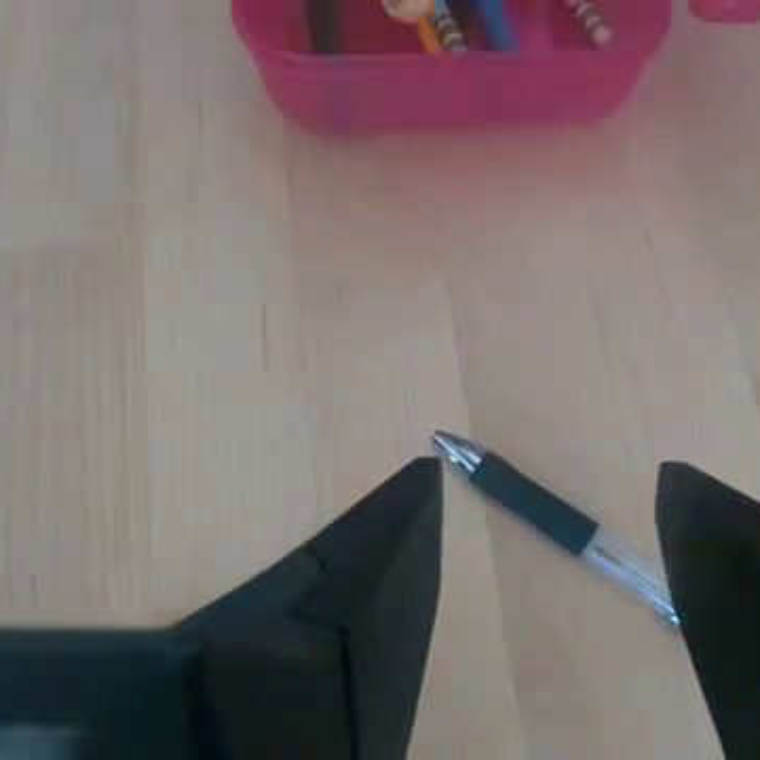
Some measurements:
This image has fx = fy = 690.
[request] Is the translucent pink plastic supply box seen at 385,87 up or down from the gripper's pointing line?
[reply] up
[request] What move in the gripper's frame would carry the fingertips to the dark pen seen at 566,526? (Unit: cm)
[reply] right by 1.3 centimetres; down by 5.1 centimetres; forward by 7.1 centimetres
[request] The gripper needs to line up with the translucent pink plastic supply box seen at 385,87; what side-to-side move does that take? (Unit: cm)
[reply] left by 4.2 centimetres
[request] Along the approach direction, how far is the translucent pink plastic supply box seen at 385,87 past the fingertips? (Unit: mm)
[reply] 137 millimetres
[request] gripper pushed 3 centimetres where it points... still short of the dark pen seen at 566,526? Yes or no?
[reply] yes
